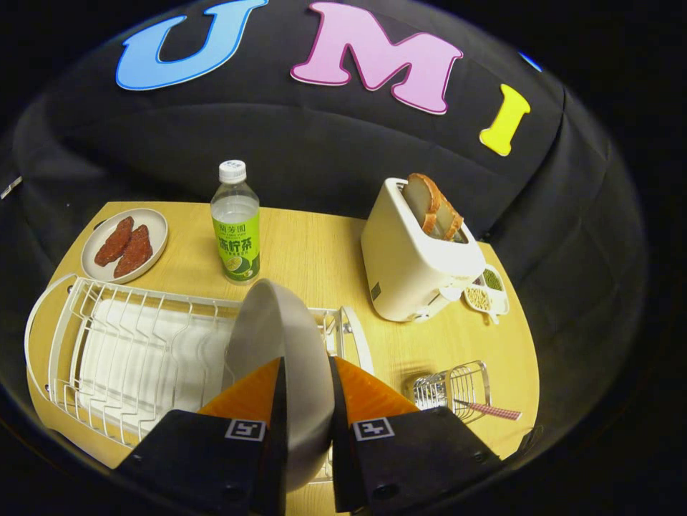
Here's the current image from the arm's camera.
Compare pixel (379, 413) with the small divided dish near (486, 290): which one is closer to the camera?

pixel (379, 413)

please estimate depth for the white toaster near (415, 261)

26.7 cm

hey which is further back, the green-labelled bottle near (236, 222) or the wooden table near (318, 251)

the wooden table

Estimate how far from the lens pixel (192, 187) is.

43.9 cm

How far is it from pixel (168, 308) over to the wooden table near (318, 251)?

27.5 cm

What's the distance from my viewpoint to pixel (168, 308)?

25.6 cm

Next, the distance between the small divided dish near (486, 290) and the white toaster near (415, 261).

28.3 cm

